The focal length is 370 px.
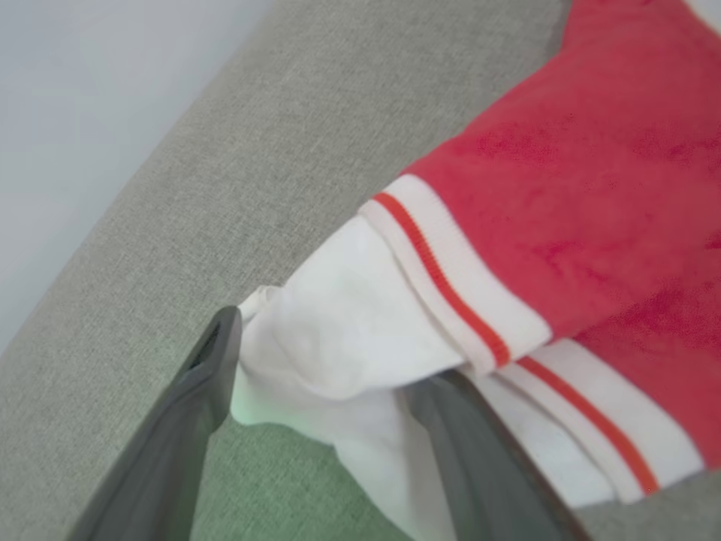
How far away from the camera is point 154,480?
56mm

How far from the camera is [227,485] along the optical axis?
5.73 inches

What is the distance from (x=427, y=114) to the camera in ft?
0.575

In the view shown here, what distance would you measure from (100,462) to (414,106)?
22.4cm

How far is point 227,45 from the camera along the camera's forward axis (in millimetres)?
312

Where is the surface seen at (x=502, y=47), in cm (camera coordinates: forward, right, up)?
(17.5, 6.6, 10.3)

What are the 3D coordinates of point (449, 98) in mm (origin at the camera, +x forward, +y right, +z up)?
(174, 41, 80)

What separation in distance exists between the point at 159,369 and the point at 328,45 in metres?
0.207

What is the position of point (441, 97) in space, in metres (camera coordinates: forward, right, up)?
(0.176, 0.038, 0.081)

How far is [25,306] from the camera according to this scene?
28.9 cm

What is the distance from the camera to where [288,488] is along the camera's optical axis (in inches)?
5.40

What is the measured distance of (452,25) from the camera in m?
0.191

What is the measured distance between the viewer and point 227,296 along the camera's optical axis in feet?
0.585

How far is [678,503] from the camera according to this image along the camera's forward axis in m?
0.103
